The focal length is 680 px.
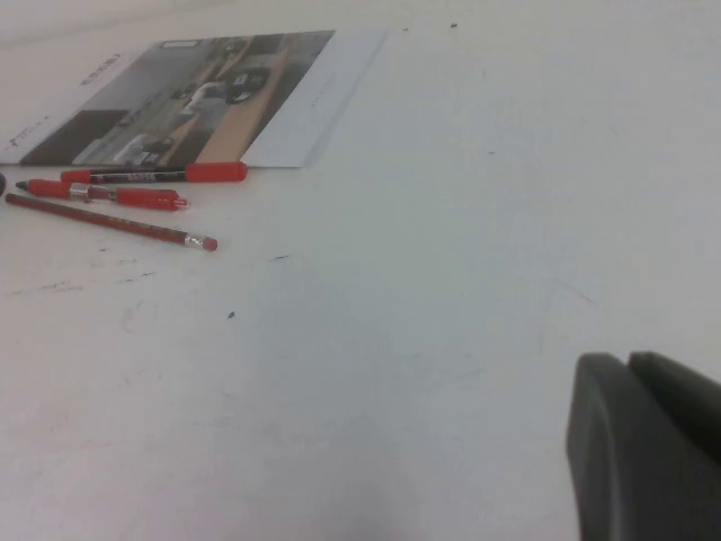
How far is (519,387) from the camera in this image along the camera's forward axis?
288mm

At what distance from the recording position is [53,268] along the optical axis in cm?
42.1

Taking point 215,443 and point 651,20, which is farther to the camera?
point 651,20

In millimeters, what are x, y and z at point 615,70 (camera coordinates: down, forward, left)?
(-145, 478, -184)

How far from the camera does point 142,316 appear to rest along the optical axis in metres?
0.370

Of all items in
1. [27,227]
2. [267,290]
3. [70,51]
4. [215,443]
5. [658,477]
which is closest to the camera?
[658,477]

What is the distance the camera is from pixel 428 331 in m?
0.321

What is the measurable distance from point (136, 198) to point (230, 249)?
9.4 cm

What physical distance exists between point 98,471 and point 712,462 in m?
0.270

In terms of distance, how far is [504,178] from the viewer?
0.405 meters

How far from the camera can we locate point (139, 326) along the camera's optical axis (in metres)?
0.364

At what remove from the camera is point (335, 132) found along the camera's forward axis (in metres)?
0.486

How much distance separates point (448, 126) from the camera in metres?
0.462

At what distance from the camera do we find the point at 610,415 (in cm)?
9.2

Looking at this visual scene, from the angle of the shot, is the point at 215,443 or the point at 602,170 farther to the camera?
the point at 602,170

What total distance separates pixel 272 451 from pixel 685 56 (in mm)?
395

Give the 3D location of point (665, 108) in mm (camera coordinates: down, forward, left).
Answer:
(-106, 429, -196)

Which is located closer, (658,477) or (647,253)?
(658,477)

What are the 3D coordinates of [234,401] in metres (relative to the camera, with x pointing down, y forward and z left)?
(0.057, 0.311, 0.053)

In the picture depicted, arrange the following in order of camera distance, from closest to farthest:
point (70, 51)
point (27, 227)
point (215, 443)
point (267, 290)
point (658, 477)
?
1. point (658, 477)
2. point (215, 443)
3. point (267, 290)
4. point (27, 227)
5. point (70, 51)

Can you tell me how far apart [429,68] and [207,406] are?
34.1cm

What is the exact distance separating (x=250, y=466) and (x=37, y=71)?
57.5cm

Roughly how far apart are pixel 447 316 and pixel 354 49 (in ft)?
1.137
